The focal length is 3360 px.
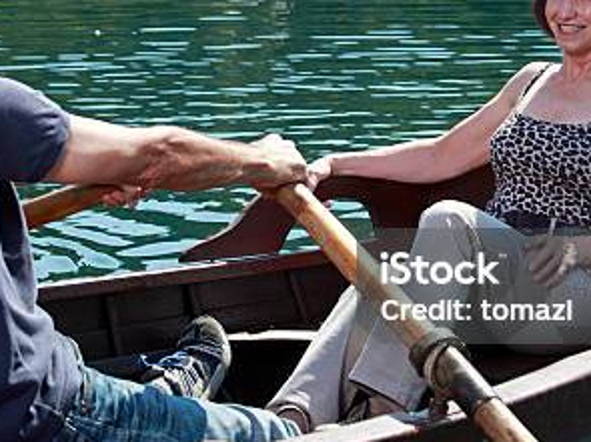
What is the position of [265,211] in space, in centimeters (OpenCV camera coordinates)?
(-11, -4, 1192)

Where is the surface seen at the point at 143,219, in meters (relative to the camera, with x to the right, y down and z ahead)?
(-0.71, -0.01, 15.74)

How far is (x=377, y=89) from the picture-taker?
20.9 meters

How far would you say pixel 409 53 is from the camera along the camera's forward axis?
2335cm

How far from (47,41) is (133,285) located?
46.1 ft

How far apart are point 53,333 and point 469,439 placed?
1.55m

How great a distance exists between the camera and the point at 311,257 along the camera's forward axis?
11778 mm

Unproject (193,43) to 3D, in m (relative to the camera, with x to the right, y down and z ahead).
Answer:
(-0.75, -1.32, 24.78)

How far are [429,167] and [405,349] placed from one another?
2.53 metres

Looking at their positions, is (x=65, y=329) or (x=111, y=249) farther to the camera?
(x=111, y=249)

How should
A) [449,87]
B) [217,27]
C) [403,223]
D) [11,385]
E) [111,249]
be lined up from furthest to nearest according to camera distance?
1. [217,27]
2. [449,87]
3. [111,249]
4. [403,223]
5. [11,385]

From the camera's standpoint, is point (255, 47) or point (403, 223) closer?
point (403, 223)

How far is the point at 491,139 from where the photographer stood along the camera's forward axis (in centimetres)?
1089

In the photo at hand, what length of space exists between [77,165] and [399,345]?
2.15 m

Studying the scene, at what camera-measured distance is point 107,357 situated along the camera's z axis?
35.7ft

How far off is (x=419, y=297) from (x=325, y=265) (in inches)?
85.0

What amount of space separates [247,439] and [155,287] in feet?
8.23

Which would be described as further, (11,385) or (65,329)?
(65,329)

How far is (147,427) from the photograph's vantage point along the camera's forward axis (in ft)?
27.0

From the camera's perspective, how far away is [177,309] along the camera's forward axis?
11.2m

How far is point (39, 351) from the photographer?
7.73 meters

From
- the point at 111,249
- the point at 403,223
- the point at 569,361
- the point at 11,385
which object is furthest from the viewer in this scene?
the point at 111,249

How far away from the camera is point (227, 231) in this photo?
39.2ft
